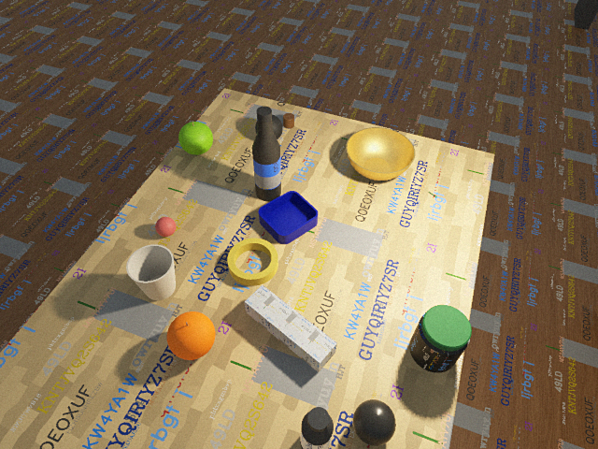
The z-distance from the camera to the bowl seen at <379, 152> is 1134 millimeters.
Of the ball seen at <374, 422> and the spot at pixel <413, 282>, the shallower in depth is the ball seen at <374, 422>.
Checking the bottle seen at <316, 429> against the cup seen at <152, 268>, the farther from the camera turns out to be the cup.
The scene depth at the spot at pixel <287, 122> is 1187 millimeters.
In camera coordinates, the spot at pixel <271, 333> has a depth of 826 millimeters.
From where the picture was taken, the spot at pixel <369, 417> is about 674 millimeters away.
Looking at the spot at pixel <268, 213> and the spot at pixel <137, 277>, the camera sits closer to the spot at pixel <137, 277>.
The distance from the camera to the spot at pixel <373, 151> is 1135 millimeters.
